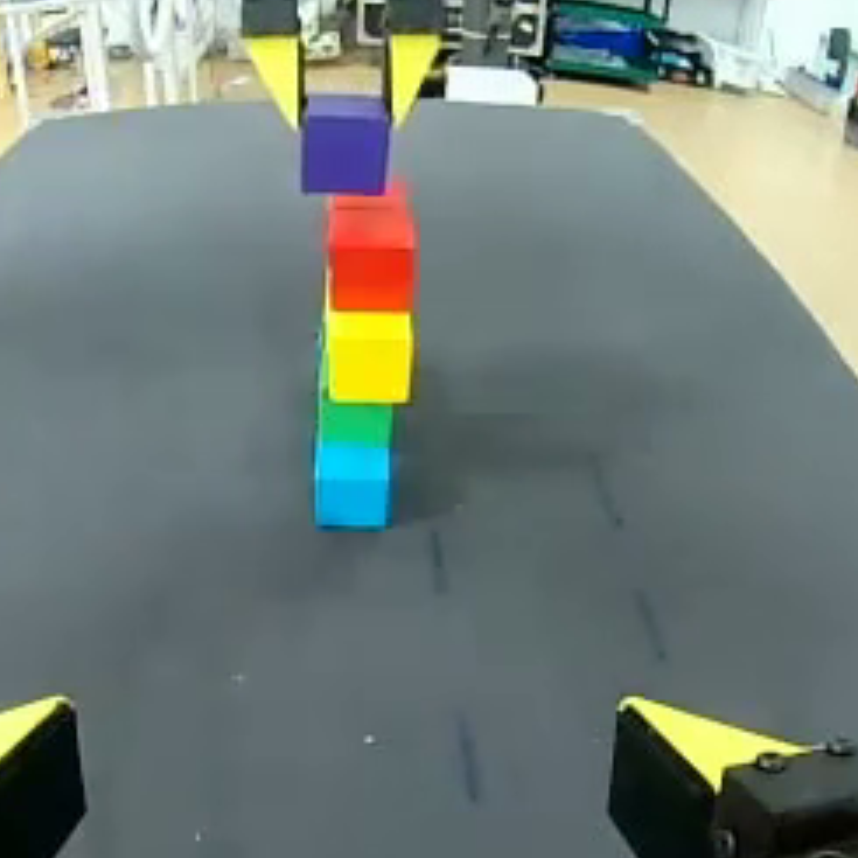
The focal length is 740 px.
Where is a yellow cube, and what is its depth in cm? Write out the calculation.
Position in the image: (369, 344)
Opposite edges: (369, 313), (369, 400)
Size in the image = 400 - 313 = 87 px
Physical size ≈ 3.2 cm
Depth = focal length · physical size / size in the image = 740 · 3.2 / 87 = 27.2 cm
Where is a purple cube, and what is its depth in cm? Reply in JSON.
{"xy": [344, 127], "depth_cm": 23.9}
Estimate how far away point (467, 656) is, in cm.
26.9
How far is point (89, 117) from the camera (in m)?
0.724
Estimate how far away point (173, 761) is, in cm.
23.4
